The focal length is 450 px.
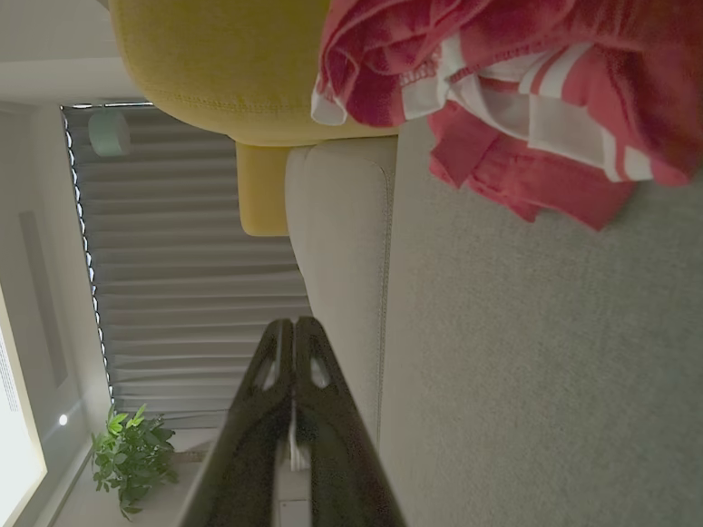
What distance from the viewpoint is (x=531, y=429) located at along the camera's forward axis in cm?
20.3

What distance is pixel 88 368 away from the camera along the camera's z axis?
154.24 inches

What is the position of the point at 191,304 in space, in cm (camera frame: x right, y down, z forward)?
(-147.2, 37.4, 396.5)

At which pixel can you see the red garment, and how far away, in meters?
[524,71], 0.173 meters

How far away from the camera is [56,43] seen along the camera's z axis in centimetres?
160.6

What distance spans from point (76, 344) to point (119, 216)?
1306mm

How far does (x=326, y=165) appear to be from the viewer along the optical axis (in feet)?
3.592

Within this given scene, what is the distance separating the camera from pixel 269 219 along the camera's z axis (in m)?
3.026

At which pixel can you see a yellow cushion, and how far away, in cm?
(217, 24), 48.0 cm

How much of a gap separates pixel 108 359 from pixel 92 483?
110.5 cm

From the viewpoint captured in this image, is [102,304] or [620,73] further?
[102,304]

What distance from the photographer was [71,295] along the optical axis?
146.86 inches

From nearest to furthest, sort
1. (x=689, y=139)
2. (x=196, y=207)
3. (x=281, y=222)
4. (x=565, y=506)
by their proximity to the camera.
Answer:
(x=689, y=139)
(x=565, y=506)
(x=281, y=222)
(x=196, y=207)

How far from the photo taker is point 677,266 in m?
0.141

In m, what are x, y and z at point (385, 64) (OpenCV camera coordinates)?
(0.011, -0.068, 0.161)

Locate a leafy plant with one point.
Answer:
(131, 459)

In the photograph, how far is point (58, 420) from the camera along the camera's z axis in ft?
11.809

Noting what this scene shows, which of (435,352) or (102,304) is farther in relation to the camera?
(102,304)

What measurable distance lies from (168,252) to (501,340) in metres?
3.970

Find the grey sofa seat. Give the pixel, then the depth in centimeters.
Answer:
(616,387), 16.1 centimeters

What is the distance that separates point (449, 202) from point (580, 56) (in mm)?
144
